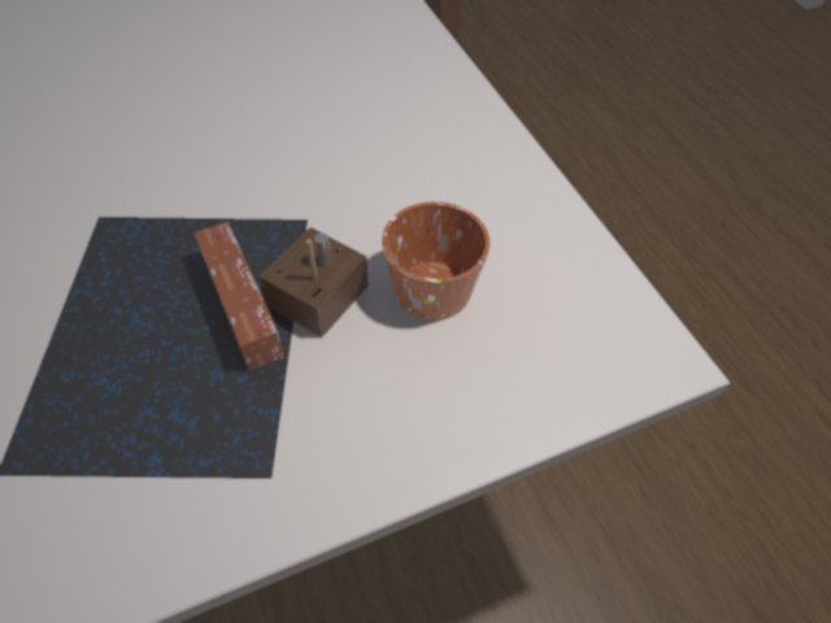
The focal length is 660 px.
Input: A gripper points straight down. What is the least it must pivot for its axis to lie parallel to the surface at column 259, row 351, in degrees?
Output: 0
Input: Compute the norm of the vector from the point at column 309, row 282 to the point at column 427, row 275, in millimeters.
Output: 150
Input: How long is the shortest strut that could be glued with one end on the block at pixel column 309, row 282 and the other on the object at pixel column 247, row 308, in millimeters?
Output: 6
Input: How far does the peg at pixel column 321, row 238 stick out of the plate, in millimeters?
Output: 40
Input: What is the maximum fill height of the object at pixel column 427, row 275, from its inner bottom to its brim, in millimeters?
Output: 84
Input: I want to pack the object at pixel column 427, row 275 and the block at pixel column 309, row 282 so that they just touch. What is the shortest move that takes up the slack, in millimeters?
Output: 22
